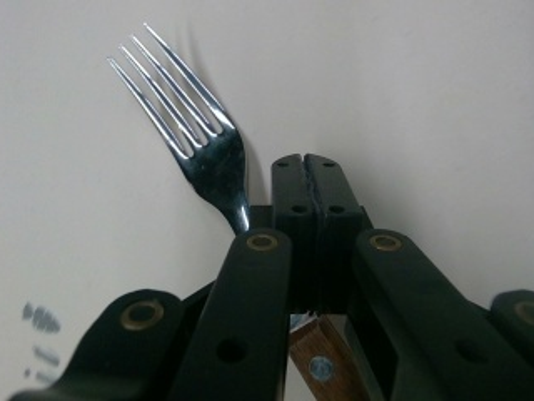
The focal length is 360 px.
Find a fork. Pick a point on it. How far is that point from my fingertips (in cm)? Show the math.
Where the fingertips would meet: pixel (311, 206), depth ≈ 11.2 cm
Fork: pixel (206, 146), depth ≈ 12.2 cm
Ahead = object depth - fingertip depth = 12.2 - 11.2 = 1.0 cm
Right of the fingertips ≈ -3.4 cm
Down from the fingertips ≈ -2.0 cm
Straight-line distance = sqrt(ahead^2 + right^2 + down^2) = sqrt(1.0^2 + (-3.4)^2 + (-2.0)^2) = 4.1 cm
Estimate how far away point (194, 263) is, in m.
0.121
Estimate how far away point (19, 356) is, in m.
0.142
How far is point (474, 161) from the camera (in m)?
0.096
